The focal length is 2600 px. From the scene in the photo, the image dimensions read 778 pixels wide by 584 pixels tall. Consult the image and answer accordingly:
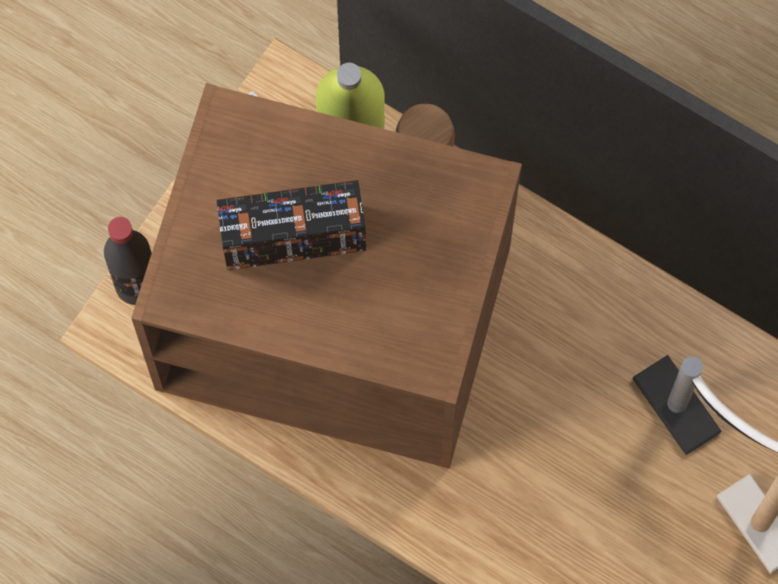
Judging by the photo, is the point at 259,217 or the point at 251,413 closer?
the point at 259,217

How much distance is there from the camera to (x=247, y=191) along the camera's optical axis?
10.384ft

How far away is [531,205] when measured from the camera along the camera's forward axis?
11.506 ft

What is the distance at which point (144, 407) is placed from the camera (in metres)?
4.080

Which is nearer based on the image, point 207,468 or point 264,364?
point 264,364

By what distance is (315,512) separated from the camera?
158.65 inches

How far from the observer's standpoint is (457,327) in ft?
10.214

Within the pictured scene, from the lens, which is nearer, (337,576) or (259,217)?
(259,217)

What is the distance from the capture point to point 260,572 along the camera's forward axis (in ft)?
13.129

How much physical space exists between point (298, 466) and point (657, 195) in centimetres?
71.2

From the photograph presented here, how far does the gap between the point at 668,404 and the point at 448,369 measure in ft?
1.400

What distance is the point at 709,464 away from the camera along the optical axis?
3.399m

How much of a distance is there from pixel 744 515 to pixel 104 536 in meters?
1.117

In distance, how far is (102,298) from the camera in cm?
346.8

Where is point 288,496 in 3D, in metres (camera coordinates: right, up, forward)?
(-0.156, -0.317, 4.037)

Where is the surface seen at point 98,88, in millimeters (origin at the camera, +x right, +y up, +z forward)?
(-474, 331, 4241)

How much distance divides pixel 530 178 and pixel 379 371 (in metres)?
0.963

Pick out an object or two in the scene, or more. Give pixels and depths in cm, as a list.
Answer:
- box [292, 225]: 305.7 cm
